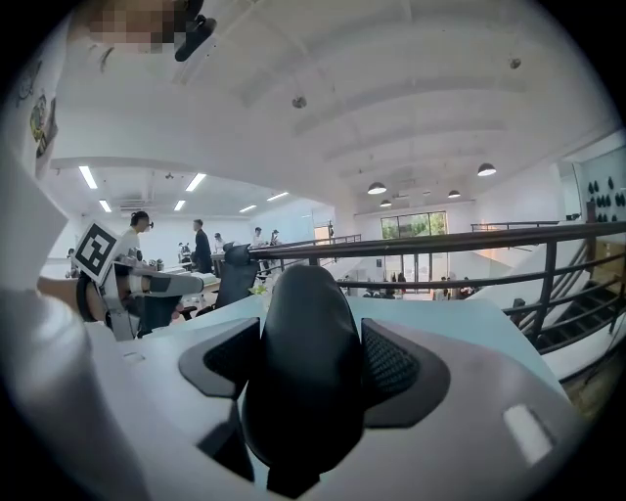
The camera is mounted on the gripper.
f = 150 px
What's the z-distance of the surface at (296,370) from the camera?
The surface at (296,370) sits about 0.08 m away.

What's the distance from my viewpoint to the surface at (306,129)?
Approximately 2.90 m.

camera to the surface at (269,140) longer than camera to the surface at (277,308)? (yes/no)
Yes.

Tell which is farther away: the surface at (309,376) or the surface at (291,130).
The surface at (291,130) is farther.

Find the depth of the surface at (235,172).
Somewhere near 2.16 m.

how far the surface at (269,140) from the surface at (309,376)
Somewhere around 3.54 m.

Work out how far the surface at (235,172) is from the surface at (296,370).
Approximately 2.78 m.

